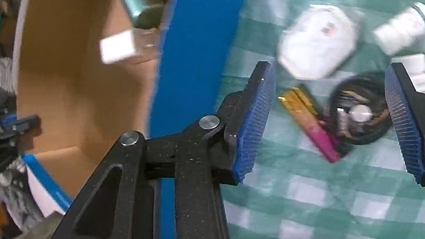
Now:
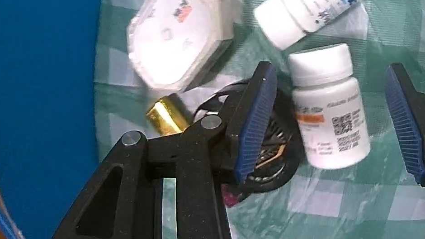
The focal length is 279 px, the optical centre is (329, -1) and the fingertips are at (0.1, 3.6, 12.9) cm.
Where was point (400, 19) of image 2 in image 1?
out of view
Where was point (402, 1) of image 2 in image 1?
out of view
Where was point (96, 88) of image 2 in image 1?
[223, 80]
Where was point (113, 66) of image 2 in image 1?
[246, 63]
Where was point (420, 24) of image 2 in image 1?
out of view
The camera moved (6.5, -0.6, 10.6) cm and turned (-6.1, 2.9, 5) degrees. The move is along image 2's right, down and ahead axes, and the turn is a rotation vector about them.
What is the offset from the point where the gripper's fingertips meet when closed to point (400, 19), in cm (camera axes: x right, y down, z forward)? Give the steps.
Match in image 1: out of view, so can't triangulate
Depth by eye ≈ 14.8 cm
Right of the camera = (x - centre x) × depth / focal length = (400 - 329) × 14.8 / 279 = 3.8 cm
Down from the camera = (y - centre y) × depth / focal length = (19 - (-1)) × 14.8 / 279 = 1.1 cm
From the fingertips = (right, down, depth) - fingertips = (3.8, 1.1, 14.8) - (0.1, 3.6, 12.9) = (3.7, -2.5, 1.9) cm
Between the fingers? no
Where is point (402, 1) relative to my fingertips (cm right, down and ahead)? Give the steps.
Match in image 1: out of view, so can't triangulate
Depth by eye ≈ 14.9 cm
Right of the camera = (x - centre x) × depth / focal length = (402 - 329) × 14.9 / 279 = 3.9 cm
Down from the camera = (y - centre y) × depth / focal length = (1 - (-1)) × 14.9 / 279 = 0.1 cm
From the fingertips = (right, down, depth) - fingertips = (3.9, 0.1, 14.9) - (0.1, 3.6, 12.9) = (3.8, -3.5, 2.0) cm
Between the fingers? no
